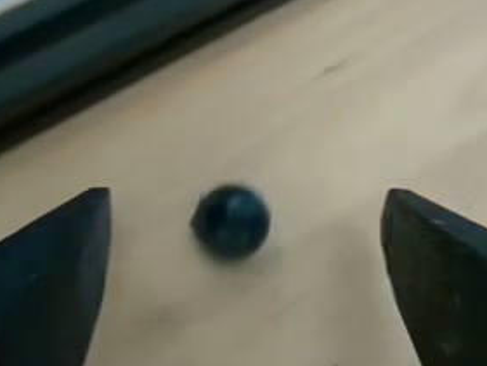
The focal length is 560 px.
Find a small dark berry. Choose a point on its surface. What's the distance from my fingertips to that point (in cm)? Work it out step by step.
Where the fingertips would meet: pixel (242, 218), depth ≈ 11.0 cm
Small dark berry: pixel (231, 221), depth ≈ 10.9 cm
Ahead = object depth − fingertip depth = 10.9 − 11.0 = -0.1 cm
Right of the fingertips ≈ -0.2 cm
Down from the fingertips ≈ 0.0 cm
Straight-line distance = √(ahead² + right² + down²) = √((-0.1)² + (-0.2)² + 0.0²) = 0.2 cm
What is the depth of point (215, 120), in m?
0.12
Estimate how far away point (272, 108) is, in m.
0.13
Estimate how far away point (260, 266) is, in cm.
11.4
